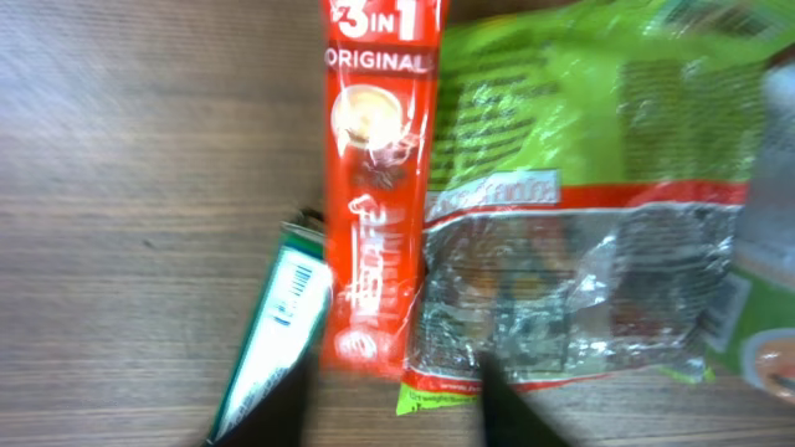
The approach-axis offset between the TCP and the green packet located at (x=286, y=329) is 4.1 centimetres.
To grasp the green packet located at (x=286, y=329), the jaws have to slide left.
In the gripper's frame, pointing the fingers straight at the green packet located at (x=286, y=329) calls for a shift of 3.8 centimetres to the left and 2.2 centimetres down.
